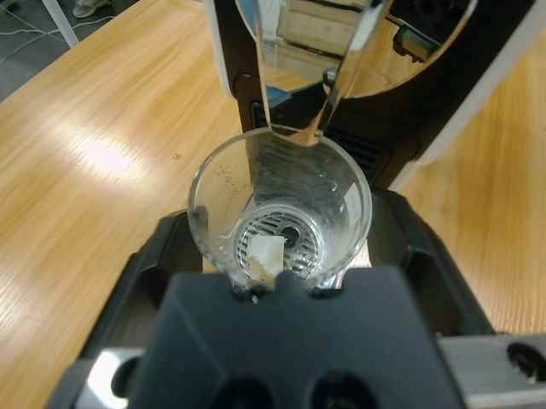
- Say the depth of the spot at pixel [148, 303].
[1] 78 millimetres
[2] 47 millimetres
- 1
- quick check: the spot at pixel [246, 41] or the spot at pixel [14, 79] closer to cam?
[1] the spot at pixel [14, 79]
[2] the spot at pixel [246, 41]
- 2
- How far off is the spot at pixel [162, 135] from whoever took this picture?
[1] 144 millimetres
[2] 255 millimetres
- 2
